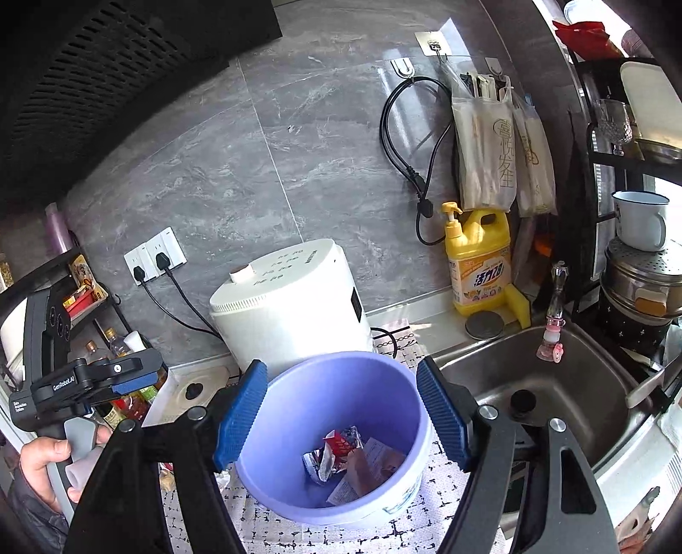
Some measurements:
Find the distance between the point at (337, 321) and the camera.
a) 335 millimeters b) 787 millimeters c) 219 millimeters d) 513 millimeters
Answer: a) 335 millimeters
Identify the one closer to the camera: the point at (409, 127) or the point at (238, 371).
a) the point at (238, 371) b) the point at (409, 127)
Answer: b) the point at (409, 127)
Which lies at the greater depth: the point at (283, 181) or the point at (394, 319)?
a) the point at (394, 319) b) the point at (283, 181)
Answer: a) the point at (394, 319)
